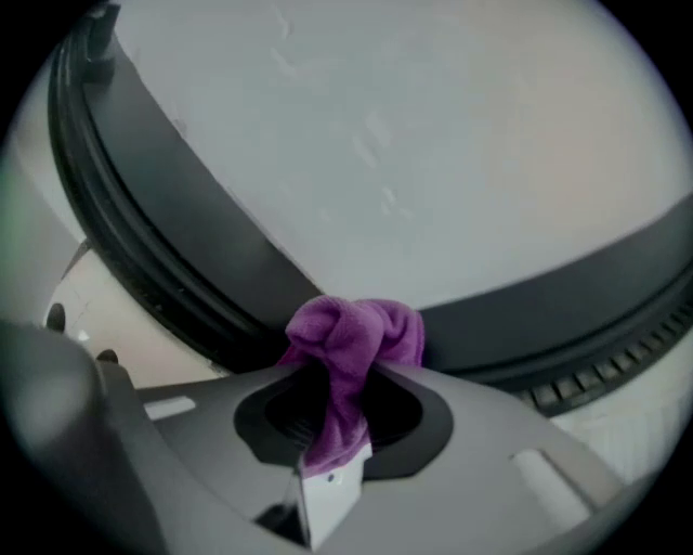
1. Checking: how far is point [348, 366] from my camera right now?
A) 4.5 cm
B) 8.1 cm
B) 8.1 cm
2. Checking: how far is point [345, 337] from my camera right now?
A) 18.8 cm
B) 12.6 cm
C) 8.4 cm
C) 8.4 cm
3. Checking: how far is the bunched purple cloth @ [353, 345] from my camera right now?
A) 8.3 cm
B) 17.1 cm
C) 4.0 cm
A) 8.3 cm
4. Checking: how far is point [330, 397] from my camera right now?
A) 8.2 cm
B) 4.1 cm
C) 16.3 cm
A) 8.2 cm
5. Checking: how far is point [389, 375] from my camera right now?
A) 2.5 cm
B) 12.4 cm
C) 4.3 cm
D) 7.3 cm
D) 7.3 cm
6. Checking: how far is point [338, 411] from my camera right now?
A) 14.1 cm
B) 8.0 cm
B) 8.0 cm
